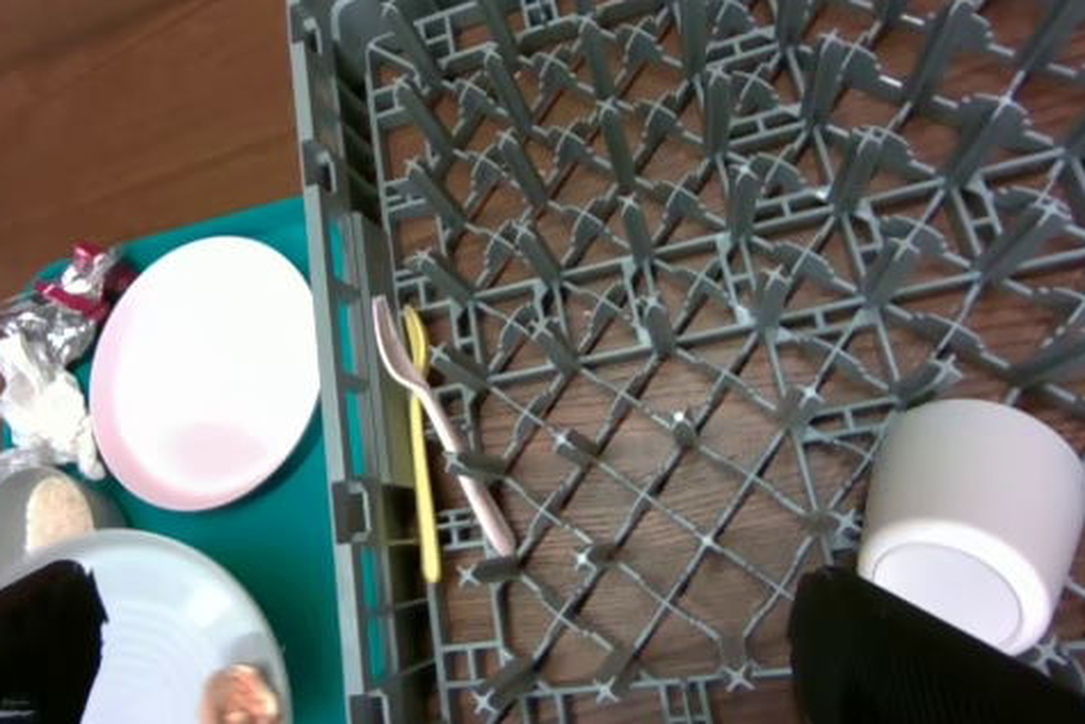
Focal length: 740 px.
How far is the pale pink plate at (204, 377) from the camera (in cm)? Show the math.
Real size ≈ 18.4 cm
Opposite edges: (193, 244), (212, 506)
Size in the image = √((212 − 193)² + (506 − 244)²) = 263 px
Distance = focal length × real size / size in the image = 740 × 18.4 / 263 = 51.8 cm
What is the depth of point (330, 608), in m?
0.44
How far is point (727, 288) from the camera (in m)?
0.40
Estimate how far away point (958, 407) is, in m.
0.30
